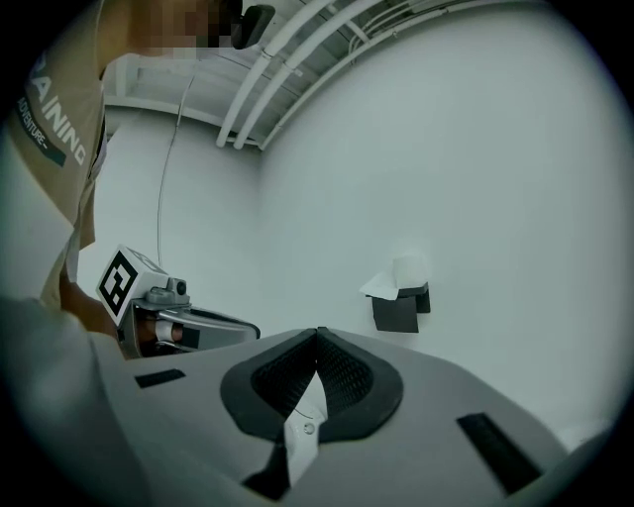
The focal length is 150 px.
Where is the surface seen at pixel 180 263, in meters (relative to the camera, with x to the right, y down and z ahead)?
(-0.917, 0.079, 0.794)

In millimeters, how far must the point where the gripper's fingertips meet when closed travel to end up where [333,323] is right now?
616

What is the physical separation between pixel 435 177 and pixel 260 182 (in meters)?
1.455

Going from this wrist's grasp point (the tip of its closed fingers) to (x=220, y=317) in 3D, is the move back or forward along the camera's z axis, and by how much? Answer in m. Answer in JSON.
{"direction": "forward", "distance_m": 0.064}

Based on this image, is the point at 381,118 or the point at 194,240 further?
the point at 194,240

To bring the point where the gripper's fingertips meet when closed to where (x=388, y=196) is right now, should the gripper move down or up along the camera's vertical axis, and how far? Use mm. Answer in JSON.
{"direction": "up", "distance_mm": 257}

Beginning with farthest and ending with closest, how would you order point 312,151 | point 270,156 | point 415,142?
point 270,156
point 312,151
point 415,142

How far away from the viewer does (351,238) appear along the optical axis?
0.613 metres

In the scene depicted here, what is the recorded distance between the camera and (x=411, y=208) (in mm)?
443

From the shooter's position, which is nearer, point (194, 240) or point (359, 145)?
point (359, 145)

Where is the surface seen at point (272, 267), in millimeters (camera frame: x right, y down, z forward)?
(-325, 114, 1054)

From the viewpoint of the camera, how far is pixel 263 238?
119.8cm

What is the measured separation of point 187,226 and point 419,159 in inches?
54.38

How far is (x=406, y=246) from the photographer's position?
453 mm

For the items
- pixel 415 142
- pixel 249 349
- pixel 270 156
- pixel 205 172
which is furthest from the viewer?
pixel 270 156

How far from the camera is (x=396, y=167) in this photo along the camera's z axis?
1.567ft

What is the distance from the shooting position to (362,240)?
57.6 centimetres

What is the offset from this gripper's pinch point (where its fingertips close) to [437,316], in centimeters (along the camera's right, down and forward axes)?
(37.3, 14.4, 25.9)

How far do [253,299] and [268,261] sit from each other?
323 millimetres

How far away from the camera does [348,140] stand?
0.641 metres

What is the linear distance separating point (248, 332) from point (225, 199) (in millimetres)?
1328

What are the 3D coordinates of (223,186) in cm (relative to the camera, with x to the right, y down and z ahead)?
(-83.1, -57.7, 112.8)

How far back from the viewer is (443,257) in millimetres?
370

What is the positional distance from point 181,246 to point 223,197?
0.531 meters

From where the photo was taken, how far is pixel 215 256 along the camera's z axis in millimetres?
971

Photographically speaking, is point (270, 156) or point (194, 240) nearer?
point (194, 240)

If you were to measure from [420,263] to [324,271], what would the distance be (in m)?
0.419
